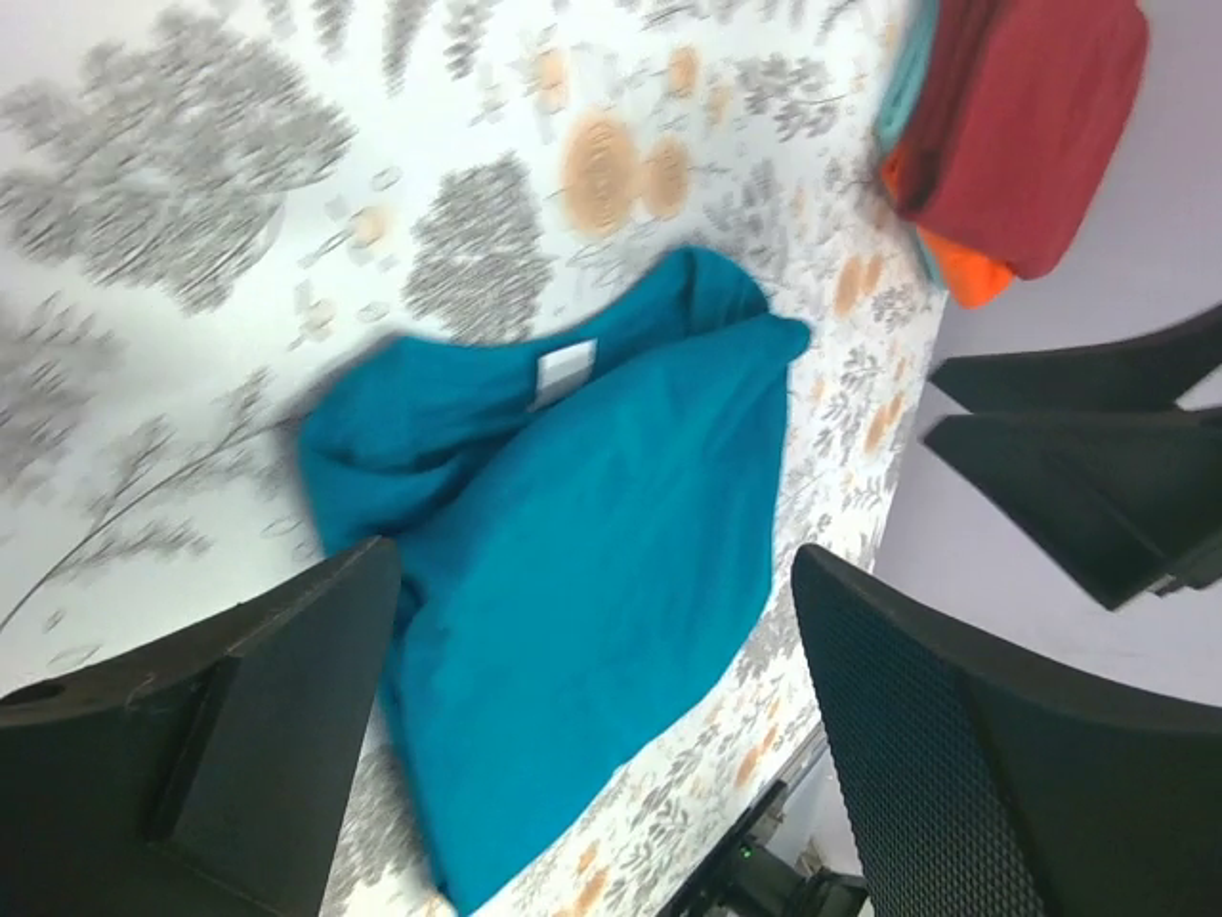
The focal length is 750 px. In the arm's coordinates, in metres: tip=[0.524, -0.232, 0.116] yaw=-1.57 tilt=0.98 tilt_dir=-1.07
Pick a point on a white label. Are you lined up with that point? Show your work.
White label: pixel (566, 367)
Spot straight below the gripper: (328, 442)
Offset right in the picture ≈ 0.096 m
Offset up in the picture ≈ -0.006 m (measured parallel to the ground, though from here the point appears above the landing spot)
Picture right, in the arm's axes = (cos(yaw), sin(yaw)) = (cos(-1.57), sin(-1.57)) = (0.001, -1.000)
Picture up, in the arm's axes = (-sin(yaw), cos(yaw)) = (1.000, 0.001)
Move = offset right · picture right + offset up · picture up = 0.096 · (0.001, -1.000) + (-0.006) · (1.000, 0.001) = (-0.006, -0.096) m
Target = tip + move = (0.524, -0.232) + (-0.006, -0.096) = (0.518, -0.328) m
Length of the move = √((-0.006)² + (-0.096)²) = 0.096 m
Lined up (within 0.02 m)? 0.096 ≥ 0.02, so no
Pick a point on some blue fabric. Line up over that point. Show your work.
Blue fabric: pixel (583, 539)
Spot straight below the gripper: (328, 442)
Offset right in the picture ≈ 0.084 m
Offset up in the picture ≈ -0.065 m
Picture right, in the arm's axes = (cos(yaw), sin(yaw)) = (cos(-1.57), sin(-1.57)) = (0.001, -1.000)
Picture up, in the arm's axes = (-sin(yaw), cos(yaw)) = (1.000, 0.001)
Move = offset right · picture right + offset up · picture up = 0.084 · (0.001, -1.000) + (-0.065) · (1.000, 0.001) = (-0.065, -0.084) m
Target = tip + move = (0.524, -0.232) + (-0.065, -0.084) = (0.459, -0.316) m
Length of the move = √((-0.065)² + (-0.084)²) = 0.106 m
Lined up before moving (within 0.02 m)? 0.106 ≥ 0.02, so no
